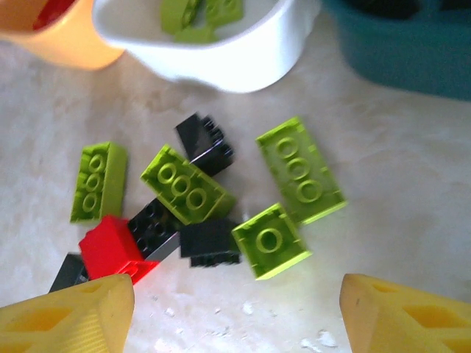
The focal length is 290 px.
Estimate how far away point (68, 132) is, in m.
0.289
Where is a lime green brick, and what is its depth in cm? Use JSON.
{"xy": [268, 239], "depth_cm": 16.3}
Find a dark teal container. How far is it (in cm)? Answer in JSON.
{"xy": [408, 44], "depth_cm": 12.4}
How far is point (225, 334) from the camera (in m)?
0.175
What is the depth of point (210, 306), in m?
0.184
